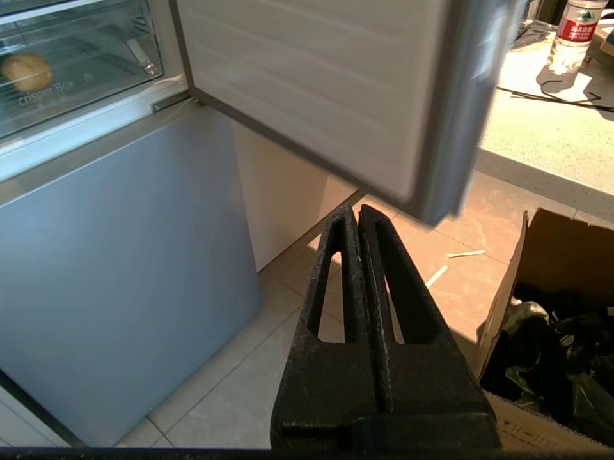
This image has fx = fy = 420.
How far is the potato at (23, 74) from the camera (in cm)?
64.0
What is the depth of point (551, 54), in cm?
79.0
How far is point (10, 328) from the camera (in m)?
0.71
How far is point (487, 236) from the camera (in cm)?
161.8
